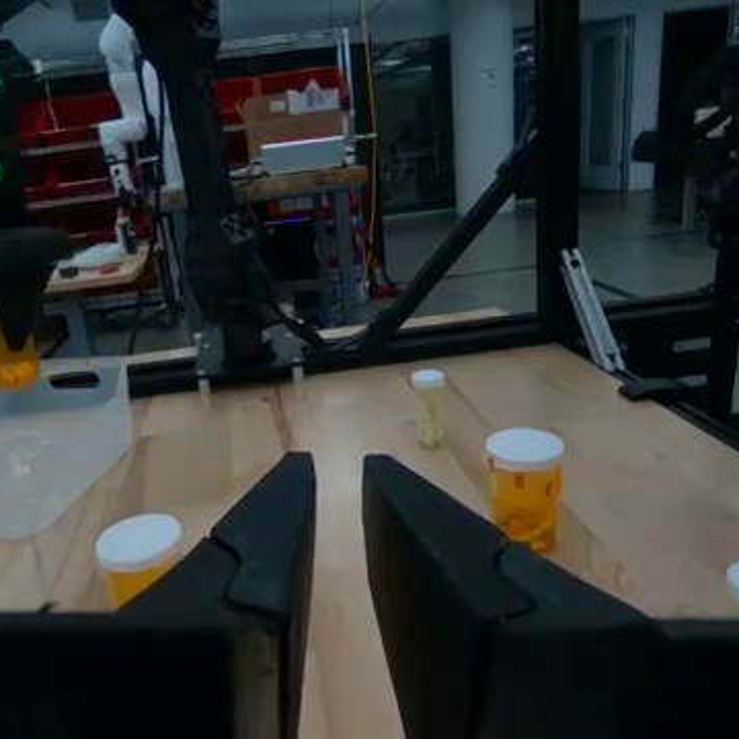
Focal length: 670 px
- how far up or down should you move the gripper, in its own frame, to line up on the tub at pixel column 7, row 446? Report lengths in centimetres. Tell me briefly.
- It's 15.5 cm down.
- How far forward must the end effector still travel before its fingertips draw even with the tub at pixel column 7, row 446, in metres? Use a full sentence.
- Along the tool axis, the tub at pixel column 7, row 446 sits beyond the tool tip by 0.333 m.
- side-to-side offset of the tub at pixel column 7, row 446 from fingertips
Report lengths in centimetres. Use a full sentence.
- Centering the tool tip on the tub at pixel column 7, row 446 calls for a sideways translation of 21.3 cm left.
